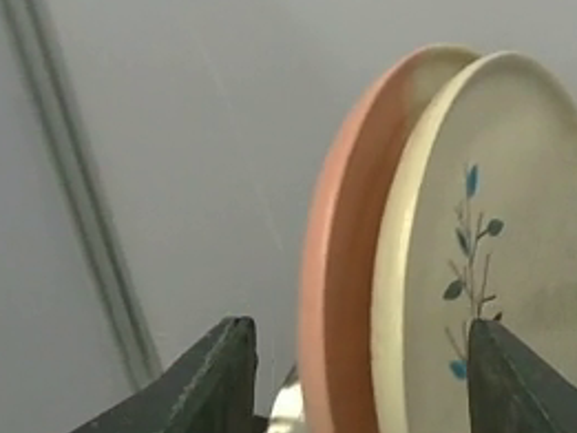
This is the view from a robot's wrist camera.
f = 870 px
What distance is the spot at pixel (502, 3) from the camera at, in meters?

0.58 meters

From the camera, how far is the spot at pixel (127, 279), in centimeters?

97 centimeters

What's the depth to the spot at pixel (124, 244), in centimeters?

96 centimeters

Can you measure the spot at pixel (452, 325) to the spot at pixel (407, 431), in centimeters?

5 centimeters

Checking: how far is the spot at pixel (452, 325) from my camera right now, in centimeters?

28 centimeters

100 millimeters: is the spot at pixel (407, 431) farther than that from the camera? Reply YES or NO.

YES

